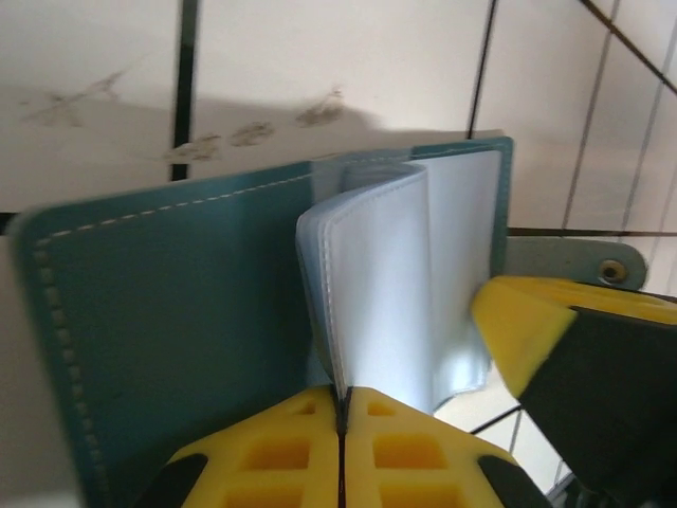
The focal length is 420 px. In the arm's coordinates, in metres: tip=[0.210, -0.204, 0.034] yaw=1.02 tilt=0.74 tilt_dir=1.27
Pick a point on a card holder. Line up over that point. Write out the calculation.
Card holder: at (159, 307)
Where the gripper would land: (298, 377)
Offset right in the image: about -0.031 m
Offset up in the image: about 0.028 m
Image right, in the arm's axes = (cos(yaw), sin(yaw)) = (cos(1.02), sin(1.02)) = (0.523, 0.852)
Image up, in the arm's axes = (-sin(yaw), cos(yaw)) = (-0.852, 0.523)
Move = offset right * image right + offset up * image up = -0.031 * (0.523, 0.852) + 0.028 * (-0.852, 0.523) = (-0.040, -0.012) m
Target = tip + move = (0.210, -0.204) + (-0.040, -0.012) = (0.170, -0.216) m
Length of the move = sqrt((-0.040)^2 + (-0.012)^2) = 0.042 m
Lined up before the move (within 0.02 m)? 0.042 >= 0.02, so no
